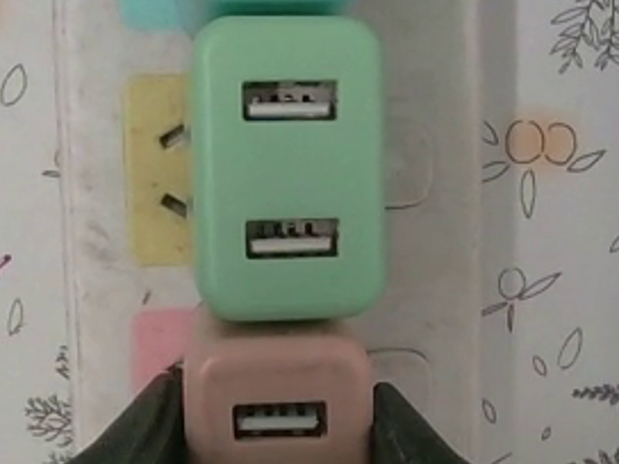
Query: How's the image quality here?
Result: It's a bit soft and low-res, with dim, fairly even lighting.
Query: Tell me whether the green plug @ <285, 169> is closer to the camera than the strip @ <456, 199>.
Result: yes
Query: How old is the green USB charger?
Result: Can't tell from a photo.
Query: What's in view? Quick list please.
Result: USB plugs, a power strip, dark gripper tips, a plant-patterned surface.
